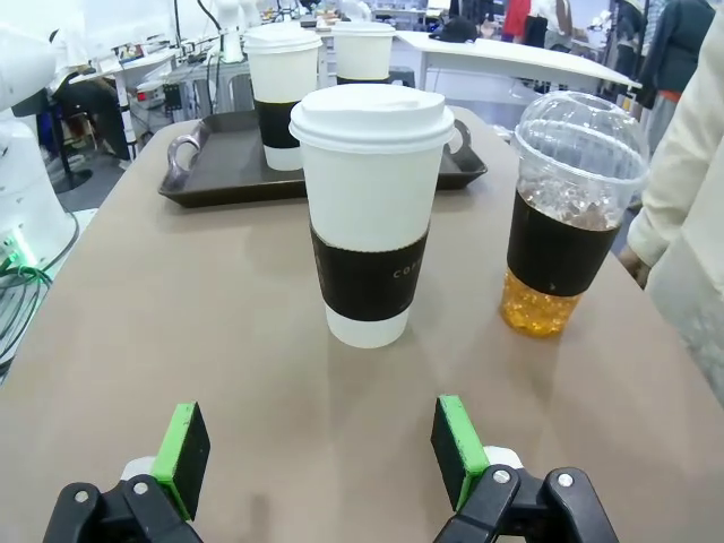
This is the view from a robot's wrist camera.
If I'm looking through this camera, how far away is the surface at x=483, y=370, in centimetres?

Approximately 27.5 cm

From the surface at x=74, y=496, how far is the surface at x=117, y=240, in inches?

Approximately 15.5 in

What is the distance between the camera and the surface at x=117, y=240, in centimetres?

Approximately 39.4 cm

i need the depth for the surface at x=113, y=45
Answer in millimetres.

Approximately 1599 mm

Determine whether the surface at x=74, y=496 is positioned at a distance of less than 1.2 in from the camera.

No

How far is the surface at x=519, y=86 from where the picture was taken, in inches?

Approximately 169.3 in

